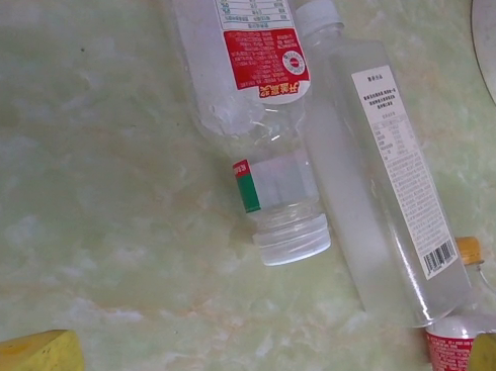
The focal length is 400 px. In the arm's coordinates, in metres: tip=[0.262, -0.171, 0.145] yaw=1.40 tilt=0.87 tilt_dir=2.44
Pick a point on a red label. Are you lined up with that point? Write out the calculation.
Red label: at (266, 58)
Where the gripper would land if lowered vertically: (146, 304)
Gap right in the image ≈ 0.033 m
Gap up in the image ≈ 0.117 m
Image right, in the arm's axes = (cos(yaw), sin(yaw)) = (cos(1.40), sin(1.40)) = (0.170, 0.985)
Image up, in the arm's axes = (-sin(yaw), cos(yaw)) = (-0.985, 0.170)
Move = gap right * image right + gap up * image up = 0.033 * (0.170, 0.985) + 0.117 * (-0.985, 0.170) = (-0.110, 0.052) m
New position = tip + move = (0.262, -0.171) + (-0.110, 0.052) = (0.152, -0.119) m
Distance to move = sqrt((-0.110)^2 + 0.052^2) = 0.122 m
Lined up (within 0.02 m)? 0.122 >= 0.02, so no
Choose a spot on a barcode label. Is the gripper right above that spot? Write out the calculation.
Barcode label: at (442, 255)
Where the gripper would land if lowered vertically: (146, 304)
Gap right in the image ≈ 0.156 m
Gap up in the image ≈ 0.030 m
Image right, in the arm's axes = (cos(yaw), sin(yaw)) = (cos(1.40), sin(1.40)) = (0.170, 0.985)
Image up, in the arm's axes = (-sin(yaw), cos(yaw)) = (-0.985, 0.170)
Move = gap right * image right + gap up * image up = 0.156 * (0.170, 0.985) + 0.030 * (-0.985, 0.170) = (-0.003, 0.159) m
New position = tip + move = (0.262, -0.171) + (-0.003, 0.159) = (0.259, -0.012) m
Distance to move = sqrt((-0.003)^2 + 0.159^2) = 0.159 m
Lined up (within 0.02 m)? 0.159 >= 0.02, so no
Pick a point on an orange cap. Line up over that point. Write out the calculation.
Orange cap: at (469, 245)
Where the gripper would land if lowered vertically: (146, 304)
Gap right in the image ≈ 0.207 m
Gap up in the image ≈ 0.041 m
Image right, in the arm's axes = (cos(yaw), sin(yaw)) = (cos(1.40), sin(1.40)) = (0.170, 0.985)
Image up, in the arm's axes = (-sin(yaw), cos(yaw)) = (-0.985, 0.170)
Move = gap right * image right + gap up * image up = 0.207 * (0.170, 0.985) + 0.041 * (-0.985, 0.170) = (-0.005, 0.211) m
New position = tip + move = (0.262, -0.171) + (-0.005, 0.211) = (0.257, 0.040) m
Distance to move = sqrt((-0.005)^2 + 0.211^2) = 0.211 m
Lined up already (within 0.02 m)? 0.211 >= 0.02, so no
